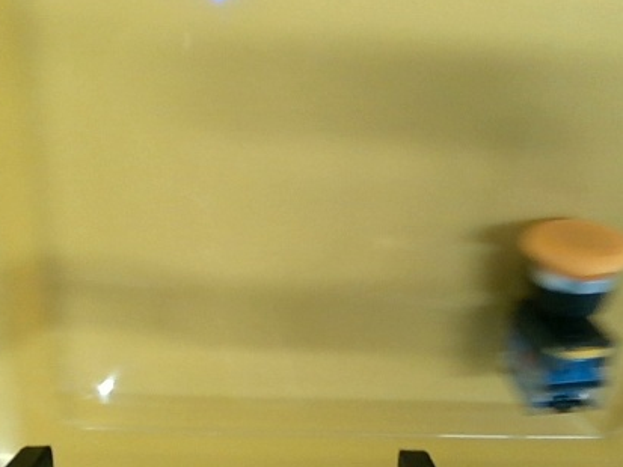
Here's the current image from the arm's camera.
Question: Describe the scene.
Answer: The view looks onto a glossy yellow tray-like surface with soft shadows and a bright reflection. On the right is a blurry object with a rounded orange top and a black and blue body. Two dark tips, probably the gripper's, show at the bottom edge.

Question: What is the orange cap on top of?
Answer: The orange cap is on top of a black and blue body with a pale ring at its neck.

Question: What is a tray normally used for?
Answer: Holding or carrying things

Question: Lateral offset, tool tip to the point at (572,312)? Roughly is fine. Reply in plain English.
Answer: Something like 129 millimeters to the right.

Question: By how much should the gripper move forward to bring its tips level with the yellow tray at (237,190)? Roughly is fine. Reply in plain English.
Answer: 76 millimeters ahead.

